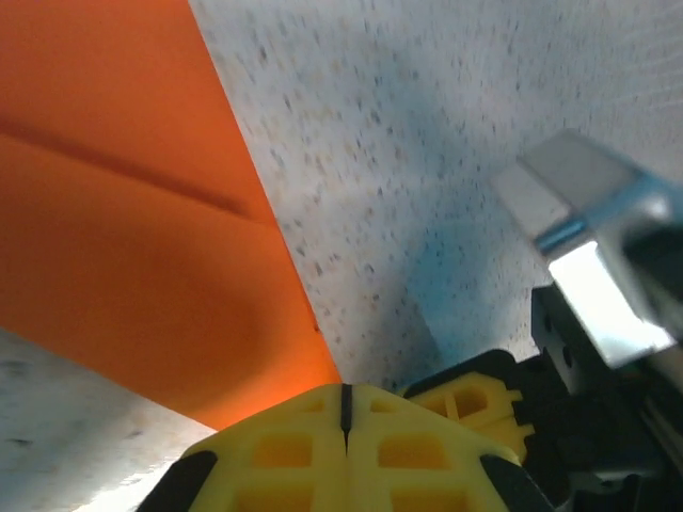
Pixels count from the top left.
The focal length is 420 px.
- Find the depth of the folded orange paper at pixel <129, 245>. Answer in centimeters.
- 9.2 centimetres
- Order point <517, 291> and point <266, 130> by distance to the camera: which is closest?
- Point <266, 130>
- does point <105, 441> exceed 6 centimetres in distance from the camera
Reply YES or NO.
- YES
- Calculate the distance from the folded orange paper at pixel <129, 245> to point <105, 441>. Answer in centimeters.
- 4.5 centimetres
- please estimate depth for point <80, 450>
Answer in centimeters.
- 9.0 centimetres
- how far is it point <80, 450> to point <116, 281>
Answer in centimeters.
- 3.8 centimetres
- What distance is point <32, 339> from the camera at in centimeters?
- 8.4 centimetres
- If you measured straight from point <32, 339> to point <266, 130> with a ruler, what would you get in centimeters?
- 7.4 centimetres
